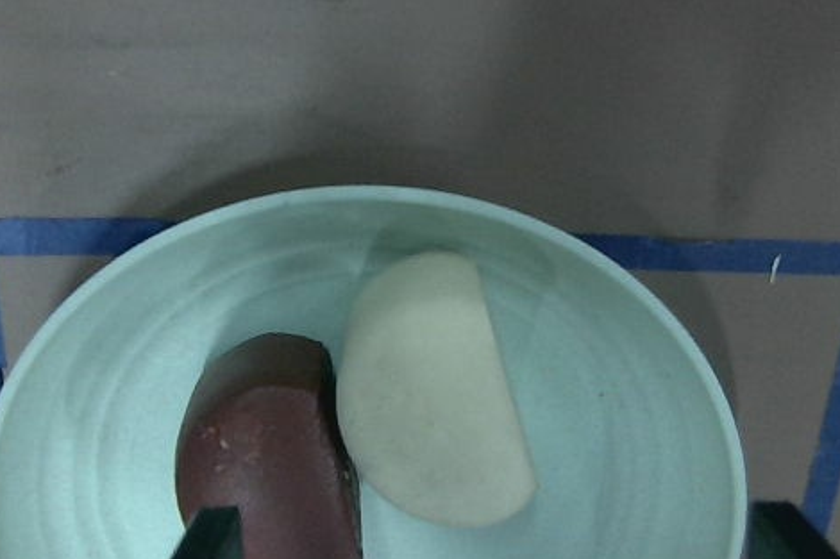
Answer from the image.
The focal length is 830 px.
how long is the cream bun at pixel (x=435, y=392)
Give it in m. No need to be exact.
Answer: 0.06 meters
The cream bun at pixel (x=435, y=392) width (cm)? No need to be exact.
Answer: 4 centimeters
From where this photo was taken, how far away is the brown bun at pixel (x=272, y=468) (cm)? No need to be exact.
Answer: 19 centimeters
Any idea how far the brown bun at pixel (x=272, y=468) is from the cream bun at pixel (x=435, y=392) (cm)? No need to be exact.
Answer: 4 centimeters
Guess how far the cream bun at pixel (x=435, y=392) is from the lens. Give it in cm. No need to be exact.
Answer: 18 centimeters
